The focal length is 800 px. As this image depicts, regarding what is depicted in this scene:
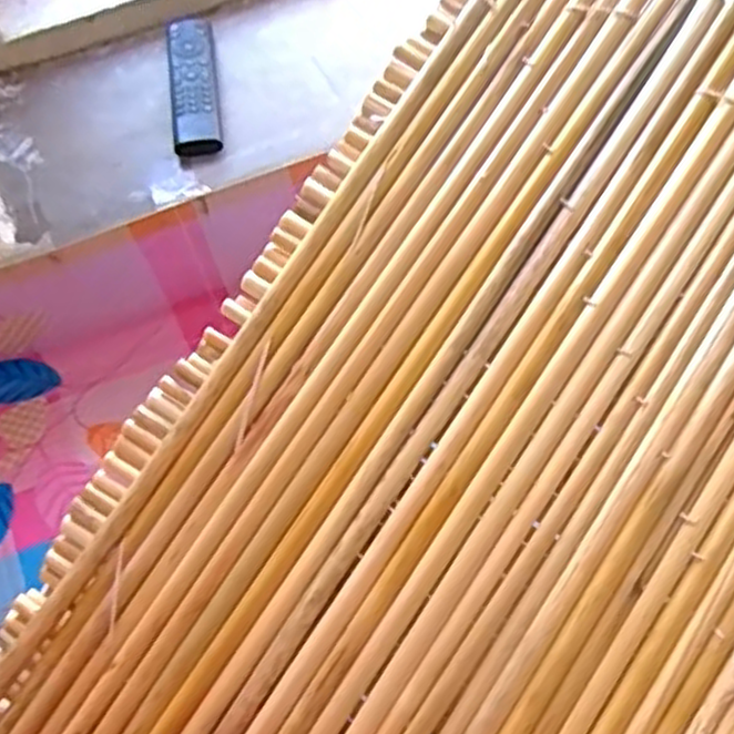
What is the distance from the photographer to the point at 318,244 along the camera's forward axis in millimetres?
332

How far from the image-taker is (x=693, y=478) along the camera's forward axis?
289 millimetres

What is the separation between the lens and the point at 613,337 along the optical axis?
1.010ft

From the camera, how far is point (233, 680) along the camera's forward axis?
289mm

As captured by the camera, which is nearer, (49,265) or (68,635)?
(68,635)

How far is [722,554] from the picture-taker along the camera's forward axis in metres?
0.280

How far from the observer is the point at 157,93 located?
786 millimetres

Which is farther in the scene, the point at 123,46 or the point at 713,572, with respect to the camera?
the point at 123,46

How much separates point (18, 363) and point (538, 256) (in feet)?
2.130

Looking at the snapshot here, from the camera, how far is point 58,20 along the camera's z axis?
2.709 feet

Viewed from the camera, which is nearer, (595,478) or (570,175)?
(595,478)

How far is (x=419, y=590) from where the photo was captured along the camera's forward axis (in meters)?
0.290

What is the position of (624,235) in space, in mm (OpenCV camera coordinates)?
(102, -51, 318)

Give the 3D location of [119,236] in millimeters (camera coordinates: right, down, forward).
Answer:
(-221, -114, 742)

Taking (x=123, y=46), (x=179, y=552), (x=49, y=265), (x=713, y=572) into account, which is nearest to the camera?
(x=713, y=572)

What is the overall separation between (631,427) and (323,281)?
0.135 metres

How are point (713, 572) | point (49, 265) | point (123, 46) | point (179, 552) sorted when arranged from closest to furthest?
point (713, 572), point (179, 552), point (49, 265), point (123, 46)

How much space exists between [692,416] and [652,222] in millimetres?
80

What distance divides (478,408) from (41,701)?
20.1cm

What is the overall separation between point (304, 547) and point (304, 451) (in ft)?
0.121

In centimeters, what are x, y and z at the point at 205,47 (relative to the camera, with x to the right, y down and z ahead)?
(-15.2, -30.1, 80.5)

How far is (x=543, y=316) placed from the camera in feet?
1.028

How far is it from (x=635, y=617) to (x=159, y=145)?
2.063 ft
